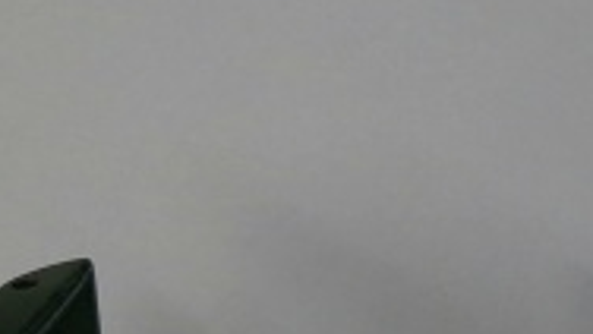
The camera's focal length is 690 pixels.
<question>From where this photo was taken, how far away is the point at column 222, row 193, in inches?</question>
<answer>Roughly 5.8in from the viewpoint.</answer>
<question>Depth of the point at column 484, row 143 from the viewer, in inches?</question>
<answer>The depth is 6.0in.</answer>
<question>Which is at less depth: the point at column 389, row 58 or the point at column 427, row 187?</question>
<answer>The nearer one is the point at column 427, row 187.</answer>
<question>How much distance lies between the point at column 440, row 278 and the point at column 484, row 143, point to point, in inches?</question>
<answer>Estimated: 1.4in.</answer>
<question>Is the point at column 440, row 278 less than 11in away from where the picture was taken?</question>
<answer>yes</answer>
